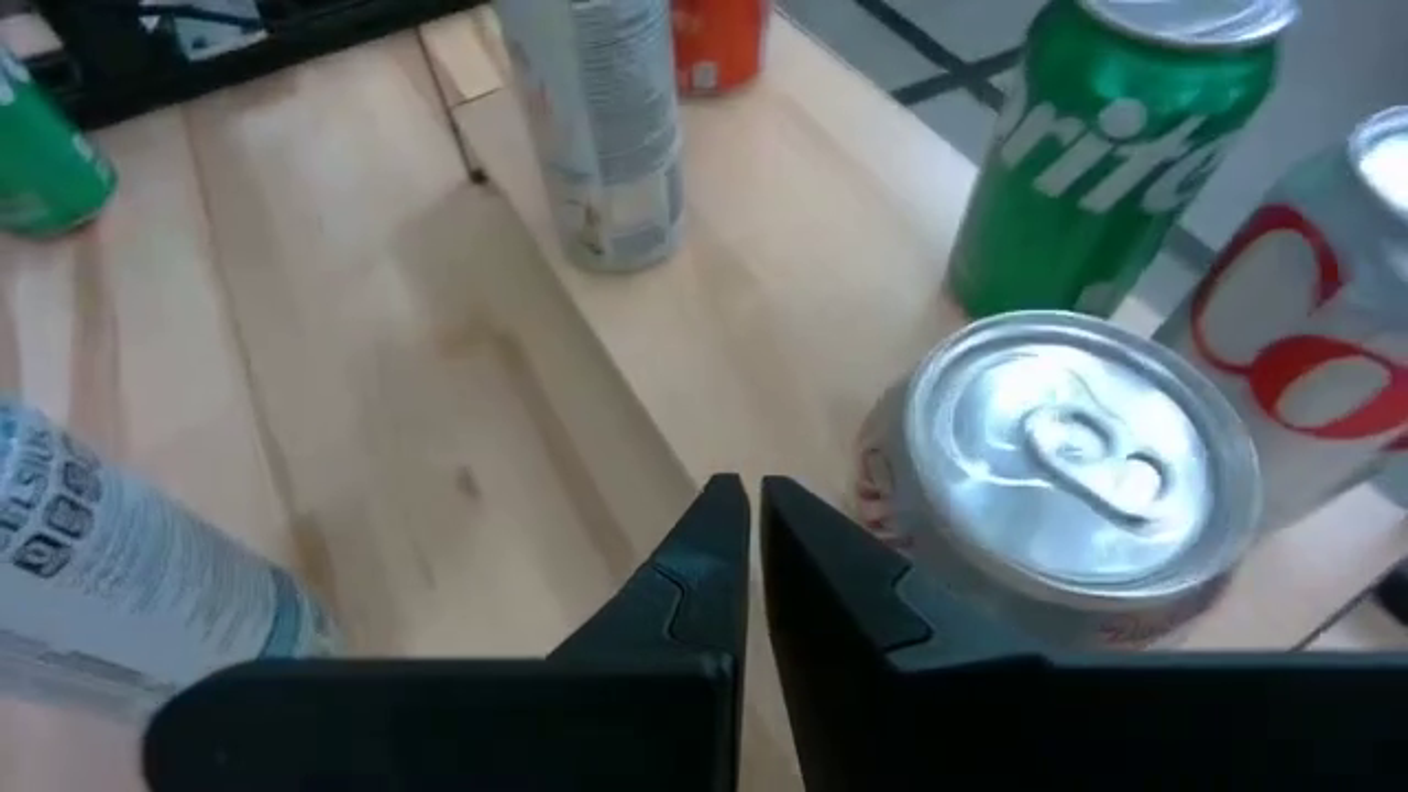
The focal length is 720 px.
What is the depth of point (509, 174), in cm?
34.7
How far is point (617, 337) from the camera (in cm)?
28.9
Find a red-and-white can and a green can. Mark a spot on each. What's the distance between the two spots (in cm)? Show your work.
Red-and-white can: pixel (1288, 326), depth ≈ 16.1 cm
Green can: pixel (1147, 75), depth ≈ 18.3 cm
Difference across the image ≈ 6.9 cm
Depth difference = 18.3 − 16.1 = 2.2 cm
Total distance = √(difference across the image² + depth difference²) = √(6.9² + 2.2²) = 7.2 cm
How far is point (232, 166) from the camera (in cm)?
43.6
